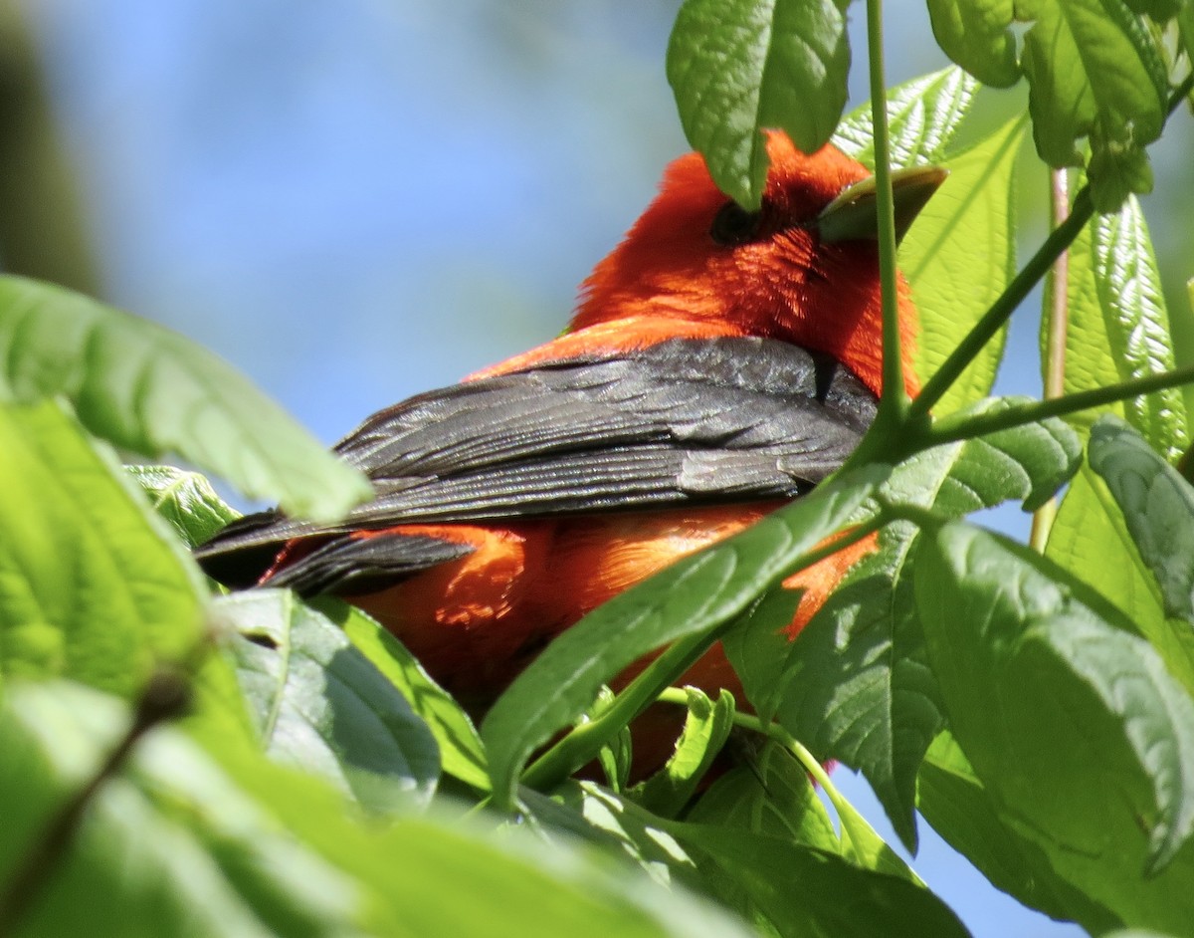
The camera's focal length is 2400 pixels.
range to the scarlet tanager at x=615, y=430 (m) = 0.27
